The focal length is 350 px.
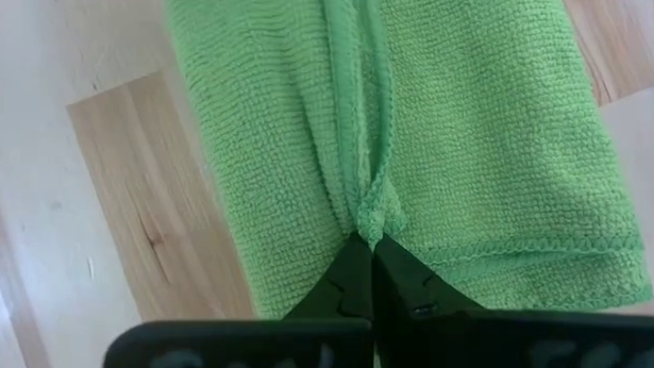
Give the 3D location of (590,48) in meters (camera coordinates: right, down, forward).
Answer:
(0.101, -0.052, 0.131)

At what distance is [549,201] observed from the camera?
10.5 cm

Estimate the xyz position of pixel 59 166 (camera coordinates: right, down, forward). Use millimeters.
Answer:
(-99, -7, 127)

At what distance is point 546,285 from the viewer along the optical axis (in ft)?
0.365

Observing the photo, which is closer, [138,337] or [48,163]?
[138,337]

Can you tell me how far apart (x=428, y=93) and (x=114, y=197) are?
11.8cm

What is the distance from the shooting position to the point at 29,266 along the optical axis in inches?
4.90

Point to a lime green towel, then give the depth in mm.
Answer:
(414, 153), 114 mm

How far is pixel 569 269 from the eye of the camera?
10.8cm

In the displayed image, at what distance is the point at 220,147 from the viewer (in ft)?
0.361

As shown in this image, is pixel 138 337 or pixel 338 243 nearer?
pixel 138 337

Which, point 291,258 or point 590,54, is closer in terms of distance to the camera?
point 291,258

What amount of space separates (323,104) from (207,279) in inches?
2.92

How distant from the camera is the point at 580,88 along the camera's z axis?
10.9 cm

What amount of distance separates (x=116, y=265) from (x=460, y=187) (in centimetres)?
12.4

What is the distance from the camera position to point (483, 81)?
0.114m

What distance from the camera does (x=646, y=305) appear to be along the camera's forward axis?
12.3 cm

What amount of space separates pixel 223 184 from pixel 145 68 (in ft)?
0.197
